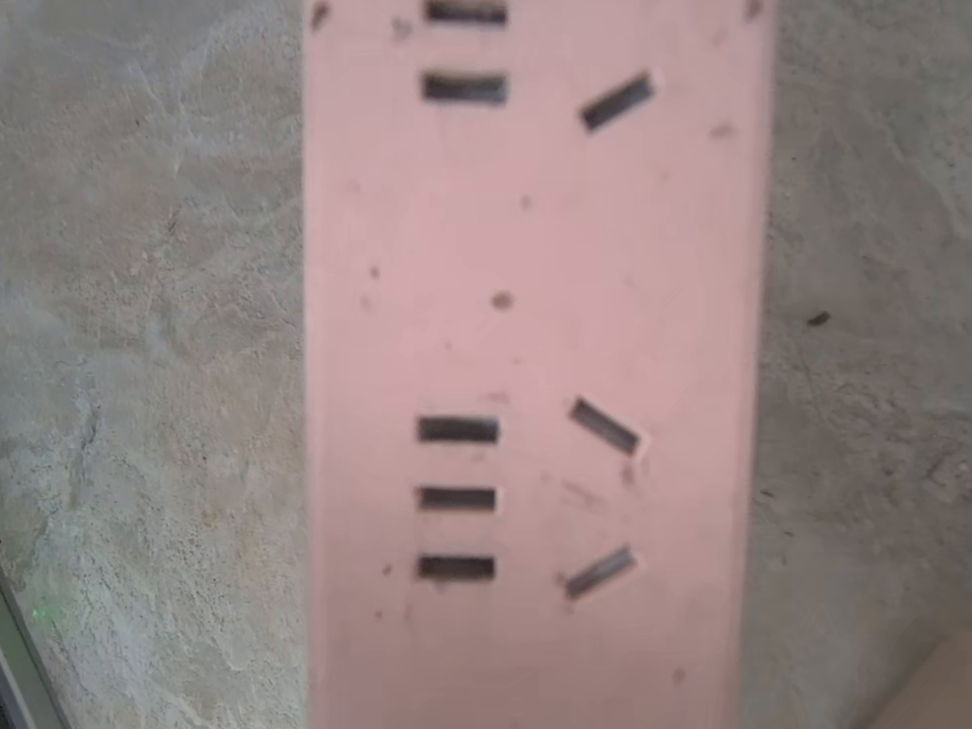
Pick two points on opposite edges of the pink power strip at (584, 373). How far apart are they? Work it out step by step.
Physical size ≈ 4.2 cm
Edges: (306, 373), (756, 373)
Size in the image = 756 − 306 = 450 px
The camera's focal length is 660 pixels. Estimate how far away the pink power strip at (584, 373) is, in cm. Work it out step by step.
Distance = focal length × physical size / size in the image = 660 × 4.2 / 450 = 6.2 cm
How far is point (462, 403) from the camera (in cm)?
6.2
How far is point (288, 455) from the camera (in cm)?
21.1
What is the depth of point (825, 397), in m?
0.157
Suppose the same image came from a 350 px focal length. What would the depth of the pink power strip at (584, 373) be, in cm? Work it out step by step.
Distance = focal length × physical size / size in the image = 350 × 4.2 / 450 = 3.3 cm
